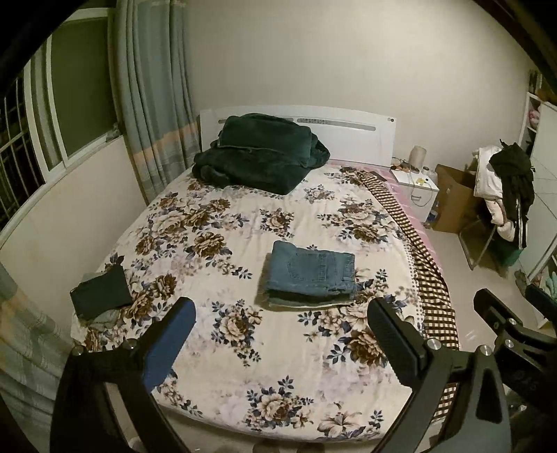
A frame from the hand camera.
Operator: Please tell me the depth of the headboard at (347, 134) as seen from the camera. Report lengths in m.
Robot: about 1.624 m
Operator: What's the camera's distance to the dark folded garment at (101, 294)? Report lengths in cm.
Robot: about 68.4 cm
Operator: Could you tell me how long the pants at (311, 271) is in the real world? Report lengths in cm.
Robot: about 32.6 cm
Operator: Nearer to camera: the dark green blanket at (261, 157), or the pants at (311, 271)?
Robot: the pants
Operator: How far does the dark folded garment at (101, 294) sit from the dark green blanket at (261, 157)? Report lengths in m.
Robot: about 1.285 m
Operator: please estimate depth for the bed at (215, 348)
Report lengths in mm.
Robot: about 643 mm
